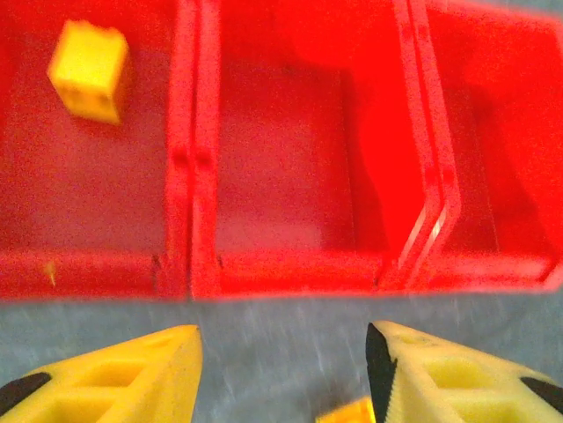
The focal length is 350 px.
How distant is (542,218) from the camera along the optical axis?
236mm

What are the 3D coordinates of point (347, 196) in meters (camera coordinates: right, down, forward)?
(0.050, -0.011, 0.246)

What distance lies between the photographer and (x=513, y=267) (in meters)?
0.216

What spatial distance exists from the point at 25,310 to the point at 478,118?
0.349 meters

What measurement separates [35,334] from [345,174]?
8.35 inches

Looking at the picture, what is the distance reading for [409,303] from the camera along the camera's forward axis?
23.9 centimetres

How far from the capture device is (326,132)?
0.257 m

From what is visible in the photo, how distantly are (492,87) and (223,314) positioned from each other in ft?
0.873

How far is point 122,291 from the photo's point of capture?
0.169 metres

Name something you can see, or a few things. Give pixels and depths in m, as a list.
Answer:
- containers (290,264): 0.179 m

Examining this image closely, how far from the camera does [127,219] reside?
207 millimetres

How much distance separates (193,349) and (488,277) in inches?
7.91

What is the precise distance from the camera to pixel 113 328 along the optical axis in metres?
0.193

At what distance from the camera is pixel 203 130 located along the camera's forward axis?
0.150 meters

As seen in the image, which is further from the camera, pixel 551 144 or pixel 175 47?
pixel 551 144

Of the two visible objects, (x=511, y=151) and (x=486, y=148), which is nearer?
(x=511, y=151)

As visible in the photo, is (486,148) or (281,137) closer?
(281,137)

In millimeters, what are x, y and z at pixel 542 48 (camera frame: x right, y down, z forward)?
(182, -112, 235)
